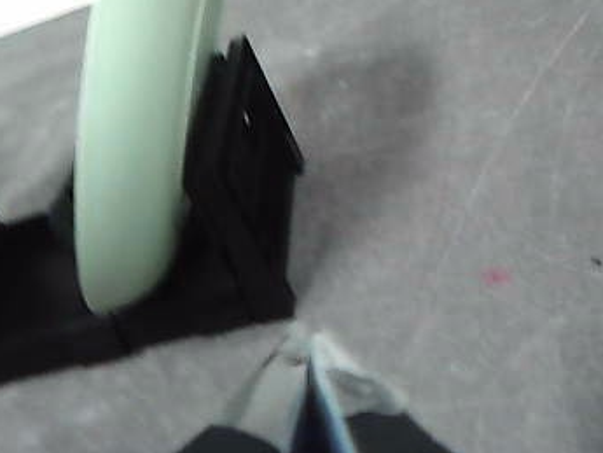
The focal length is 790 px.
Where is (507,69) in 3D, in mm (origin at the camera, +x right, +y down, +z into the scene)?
(109, -83, 413)

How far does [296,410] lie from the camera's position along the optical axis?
104 mm

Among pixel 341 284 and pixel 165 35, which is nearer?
pixel 165 35

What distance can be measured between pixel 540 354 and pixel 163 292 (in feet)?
0.511

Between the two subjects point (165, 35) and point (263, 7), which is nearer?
point (165, 35)

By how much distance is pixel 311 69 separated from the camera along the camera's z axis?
1.645 feet

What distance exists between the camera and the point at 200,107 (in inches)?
12.31

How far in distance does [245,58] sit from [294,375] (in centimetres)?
26.8

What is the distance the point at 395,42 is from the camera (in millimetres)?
486

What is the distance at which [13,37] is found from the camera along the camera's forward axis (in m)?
0.804

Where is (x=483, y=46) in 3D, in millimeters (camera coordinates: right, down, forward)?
(103, -102, 441)

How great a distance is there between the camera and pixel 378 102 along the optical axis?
1.440ft

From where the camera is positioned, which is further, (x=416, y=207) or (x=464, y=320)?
(x=416, y=207)

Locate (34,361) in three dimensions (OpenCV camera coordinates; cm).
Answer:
(-12.1, 6.1, 36.2)

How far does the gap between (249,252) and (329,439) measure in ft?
0.703

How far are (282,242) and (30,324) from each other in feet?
0.444

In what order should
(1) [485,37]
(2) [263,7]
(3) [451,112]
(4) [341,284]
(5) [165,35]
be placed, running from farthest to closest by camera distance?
1. (2) [263,7]
2. (1) [485,37]
3. (3) [451,112]
4. (4) [341,284]
5. (5) [165,35]

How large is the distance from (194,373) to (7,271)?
6.56 inches

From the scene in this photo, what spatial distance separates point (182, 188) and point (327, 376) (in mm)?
189

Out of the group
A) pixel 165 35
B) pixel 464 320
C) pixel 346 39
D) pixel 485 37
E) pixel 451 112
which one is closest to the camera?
pixel 165 35

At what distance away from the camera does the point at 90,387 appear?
1.145 ft

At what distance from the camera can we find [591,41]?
40.1cm

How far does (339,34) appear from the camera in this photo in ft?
1.721
